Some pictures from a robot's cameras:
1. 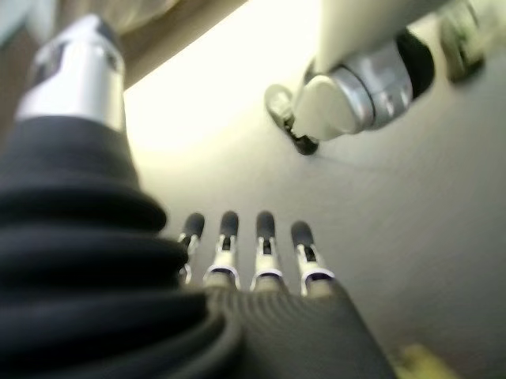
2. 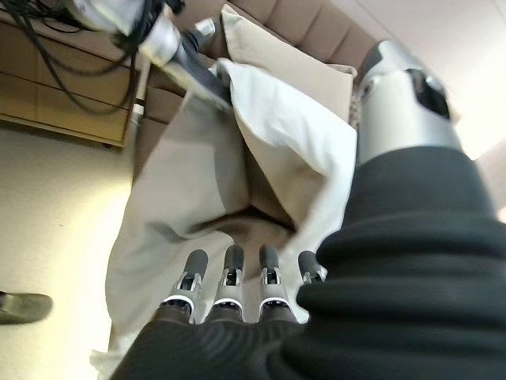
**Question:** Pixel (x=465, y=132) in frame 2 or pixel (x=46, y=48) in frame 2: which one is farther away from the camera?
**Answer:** Pixel (x=465, y=132) in frame 2.

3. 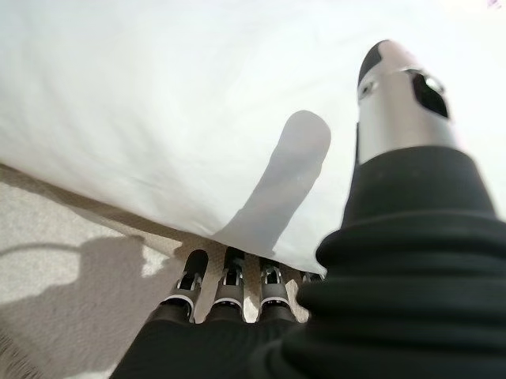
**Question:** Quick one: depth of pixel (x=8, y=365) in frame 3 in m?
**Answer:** Around 0.140 metres.

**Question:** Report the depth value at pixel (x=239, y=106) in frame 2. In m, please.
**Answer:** Around 0.290 metres.

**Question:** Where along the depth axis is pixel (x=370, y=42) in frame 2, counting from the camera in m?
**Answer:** Around 1.296 metres.

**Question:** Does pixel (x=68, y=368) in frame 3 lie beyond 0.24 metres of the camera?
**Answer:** No.

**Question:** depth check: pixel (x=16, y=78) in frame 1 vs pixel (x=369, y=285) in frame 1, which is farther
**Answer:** Pixel (x=369, y=285) in frame 1.

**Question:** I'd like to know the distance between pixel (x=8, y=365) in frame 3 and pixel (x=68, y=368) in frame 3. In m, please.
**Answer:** Around 0.035 metres.

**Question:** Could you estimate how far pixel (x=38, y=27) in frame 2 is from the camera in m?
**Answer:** Around 0.643 metres.

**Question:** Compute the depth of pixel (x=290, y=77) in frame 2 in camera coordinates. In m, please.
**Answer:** Around 0.961 metres.

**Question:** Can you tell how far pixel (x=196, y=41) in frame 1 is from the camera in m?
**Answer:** Around 0.540 metres.

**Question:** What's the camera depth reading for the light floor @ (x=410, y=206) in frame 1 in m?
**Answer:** Around 0.543 metres.

